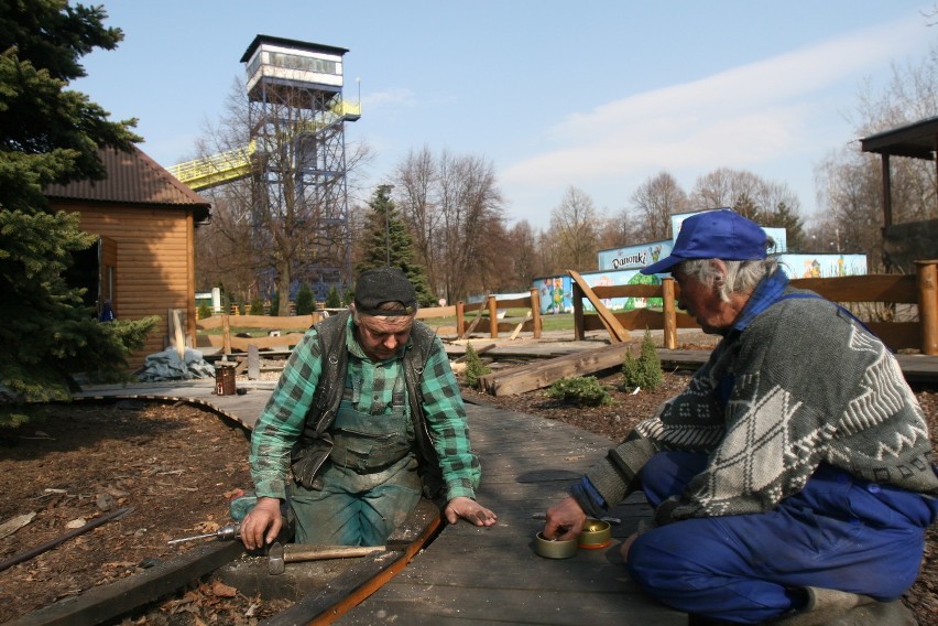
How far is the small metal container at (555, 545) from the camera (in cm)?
286.4
